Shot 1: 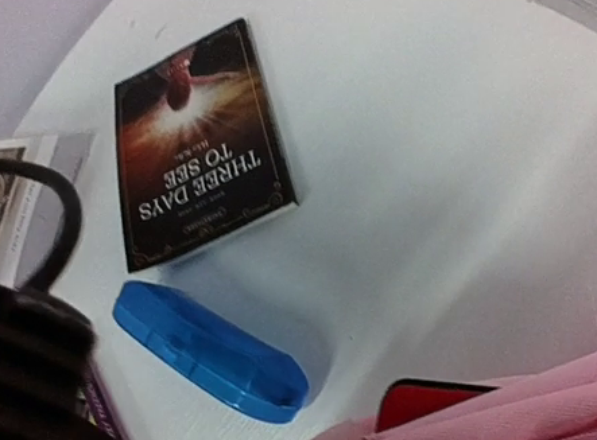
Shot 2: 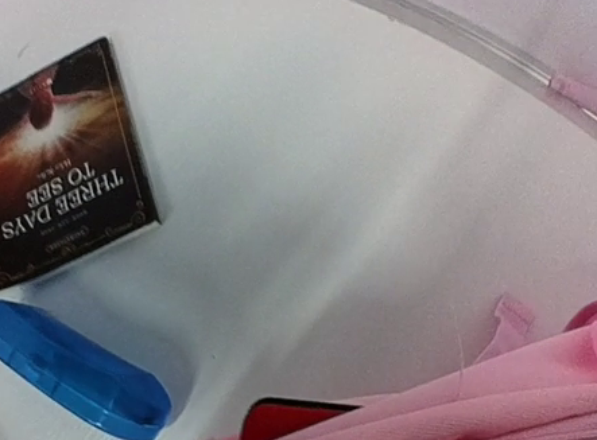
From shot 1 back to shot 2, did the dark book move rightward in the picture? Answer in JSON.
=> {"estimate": "no"}
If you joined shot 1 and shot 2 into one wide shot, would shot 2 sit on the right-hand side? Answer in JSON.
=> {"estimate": "yes"}
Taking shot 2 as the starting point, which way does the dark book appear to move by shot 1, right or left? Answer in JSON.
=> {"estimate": "right"}
